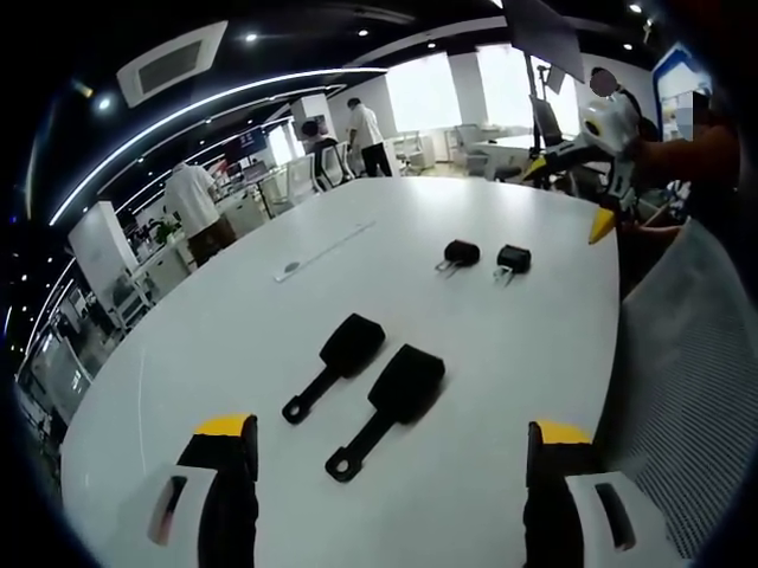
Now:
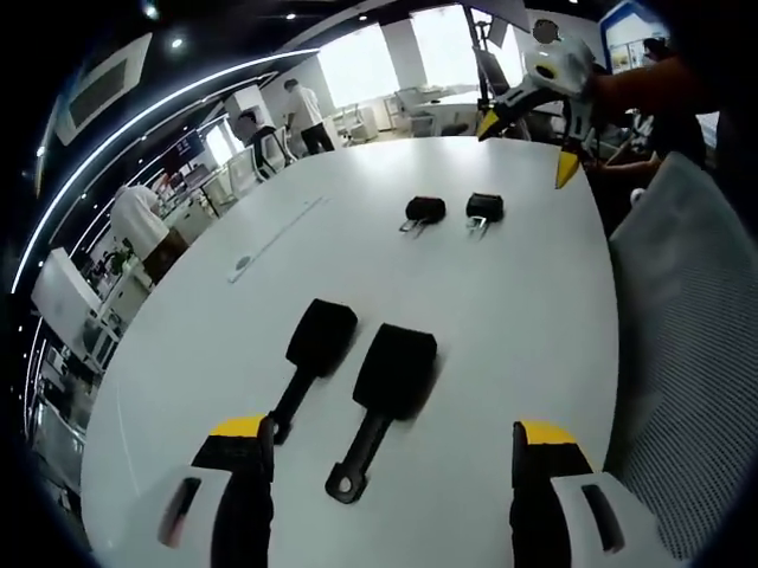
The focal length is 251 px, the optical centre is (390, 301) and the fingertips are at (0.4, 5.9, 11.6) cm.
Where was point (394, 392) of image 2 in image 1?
[402, 400]
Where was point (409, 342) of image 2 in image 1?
[422, 363]
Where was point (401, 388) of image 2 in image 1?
[408, 398]
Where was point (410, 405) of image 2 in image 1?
[413, 412]
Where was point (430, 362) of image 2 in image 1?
[437, 381]
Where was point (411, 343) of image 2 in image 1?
[424, 364]
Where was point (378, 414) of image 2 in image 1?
[384, 415]
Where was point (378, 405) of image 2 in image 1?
[386, 408]
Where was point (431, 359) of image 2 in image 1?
[438, 379]
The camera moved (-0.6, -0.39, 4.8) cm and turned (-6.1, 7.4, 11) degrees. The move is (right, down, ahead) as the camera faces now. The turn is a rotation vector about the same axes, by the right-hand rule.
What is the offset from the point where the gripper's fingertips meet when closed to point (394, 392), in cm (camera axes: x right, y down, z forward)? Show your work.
In image 1: (402, 400)
Lens distortion: too large to triangulate
Estimated depth: about 18.4 cm
Right of the camera: about 0.3 cm
Down from the camera: about 7.0 cm
From the fingertips = (right, down, depth) - fingertips = (0.3, 7.0, 18.4) - (0.4, 5.9, 11.6) = (-0.1, 1.1, 6.8) cm
Between the fingers? no
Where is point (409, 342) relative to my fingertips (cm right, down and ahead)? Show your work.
In image 1: (422, 363)
Lens distortion: too large to triangulate
Estimated depth: about 19.9 cm
Right of the camera = (x - centre x) * depth / focal length = (409 - 390) * 19.9 / 251 = 1.5 cm
Down from the camera = (y - centre y) * depth / focal length = (342 - 301) * 19.9 / 251 = 3.3 cm
From the fingertips = (right, down, depth) - fingertips = (1.5, 3.3, 19.9) - (0.4, 5.9, 11.6) = (1.1, -2.6, 8.3) cm
Between the fingers? no
